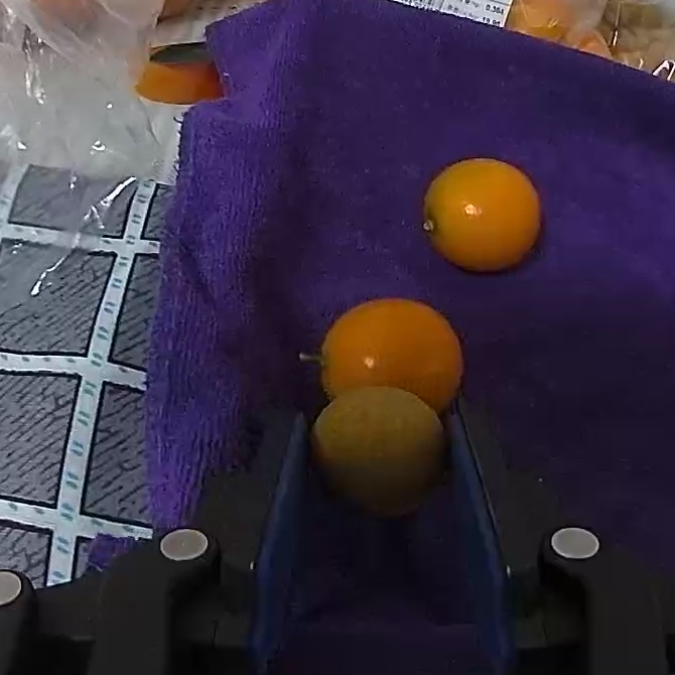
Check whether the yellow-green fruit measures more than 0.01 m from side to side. yes
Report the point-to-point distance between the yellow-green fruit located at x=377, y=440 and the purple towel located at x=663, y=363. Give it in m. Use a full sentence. The yellow-green fruit located at x=377, y=440 and the purple towel located at x=663, y=363 are 0.118 m apart.
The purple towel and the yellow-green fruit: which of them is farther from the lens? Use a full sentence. As for the purple towel and the yellow-green fruit, the farther away is the purple towel.
